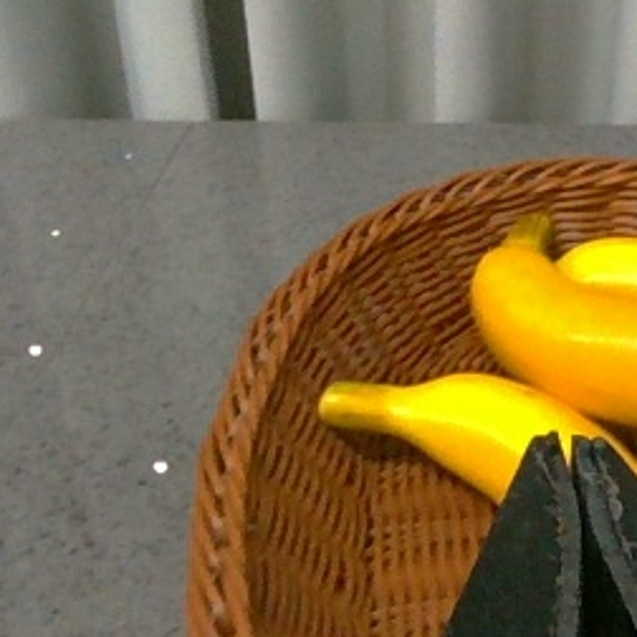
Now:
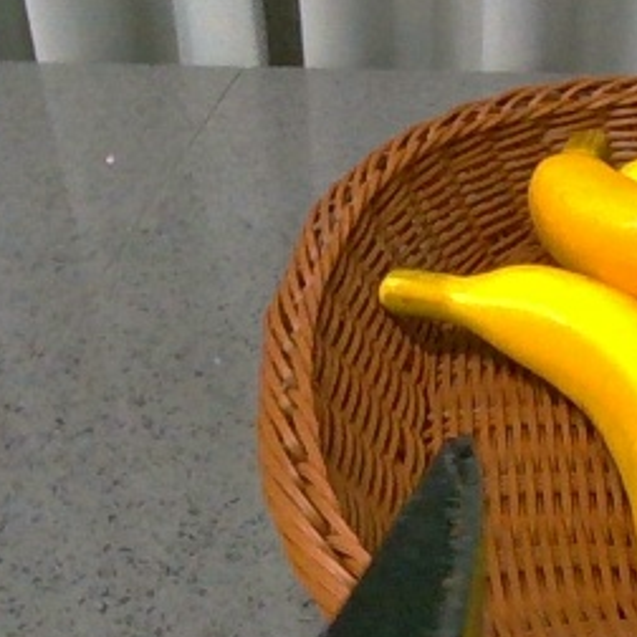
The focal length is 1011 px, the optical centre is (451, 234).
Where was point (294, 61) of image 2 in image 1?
[246, 114]
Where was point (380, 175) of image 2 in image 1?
[321, 278]
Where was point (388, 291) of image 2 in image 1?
[327, 408]
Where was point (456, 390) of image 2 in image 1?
[398, 501]
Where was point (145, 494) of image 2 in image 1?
[84, 625]
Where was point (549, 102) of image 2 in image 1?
[494, 187]
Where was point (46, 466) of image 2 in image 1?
out of view
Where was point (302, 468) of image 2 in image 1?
out of view
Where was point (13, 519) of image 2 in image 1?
out of view
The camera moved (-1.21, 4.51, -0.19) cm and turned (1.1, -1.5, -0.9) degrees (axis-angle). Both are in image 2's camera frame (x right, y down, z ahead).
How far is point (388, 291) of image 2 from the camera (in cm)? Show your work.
Match in image 1: (327, 408)
Lens distortion: small
With the camera's turn undone = (327, 408) rotated by (-1.1, 1.5, 0.9) degrees = (351, 426)
Disparity in y = 426 - 291 = 135 px
Pixels from centre = 426 - 234 = 192 px
Depth = (focal length * move down - pixels from centre * move ahead) / disparity = (1011 * 4.51 - 192 * (-0.19)) / 135 = (4559.61 - (-36.48)) / 135 = 4596.09 / 135 = 34.0 cm
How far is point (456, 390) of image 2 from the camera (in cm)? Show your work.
Match in image 1: (398, 501)
Lens distortion: small
With the camera's turn undone = (398, 501) rotated by (-1.1, 1.5, 0.9) degrees = (420, 521)
Disparity in y = 521 - 390 = 131 px
Pixels from centre = 521 - 234 = 287 px
Depth = (focal length * move down - pixels from centre * move ahead) / disparity = (1011 * 4.51 - 287 * (-0.19)) / 131 = (4559.61 - (-54.53)) / 131 = 4614.14 / 131 = 35.2 cm
